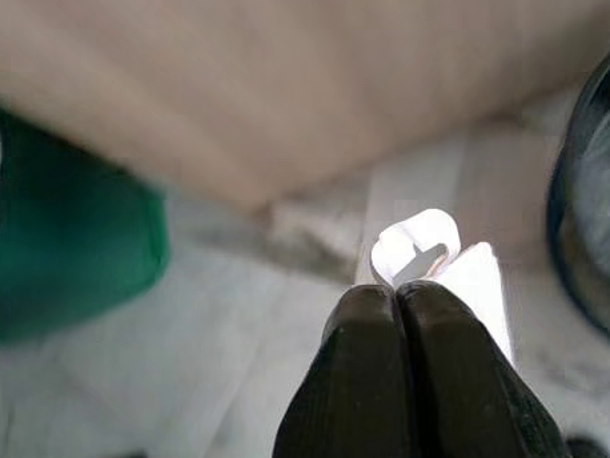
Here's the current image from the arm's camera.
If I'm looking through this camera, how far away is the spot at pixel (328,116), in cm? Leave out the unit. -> 54.8
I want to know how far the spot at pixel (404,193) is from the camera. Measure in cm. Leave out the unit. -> 76.0
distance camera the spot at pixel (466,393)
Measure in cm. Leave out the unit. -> 6.1
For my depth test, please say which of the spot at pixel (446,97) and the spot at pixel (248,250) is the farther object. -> spot at pixel (248,250)
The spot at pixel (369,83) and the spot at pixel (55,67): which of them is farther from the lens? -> spot at pixel (369,83)
